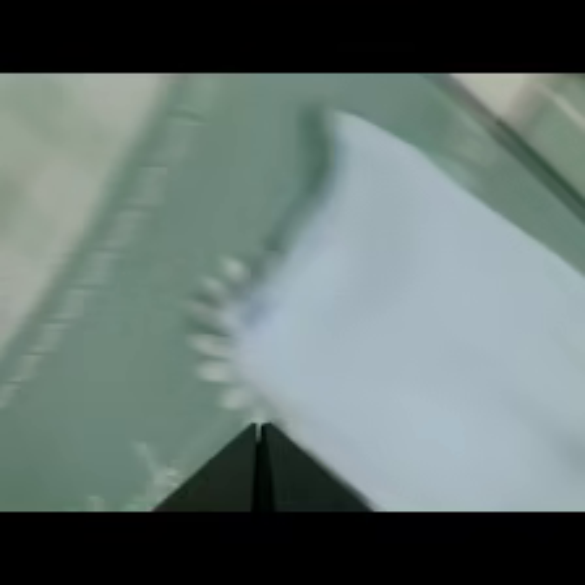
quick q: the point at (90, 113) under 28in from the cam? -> yes
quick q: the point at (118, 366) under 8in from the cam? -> no
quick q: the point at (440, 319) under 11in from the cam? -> no
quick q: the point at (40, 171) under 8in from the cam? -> no
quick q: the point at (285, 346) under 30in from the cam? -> yes
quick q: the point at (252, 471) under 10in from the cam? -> yes
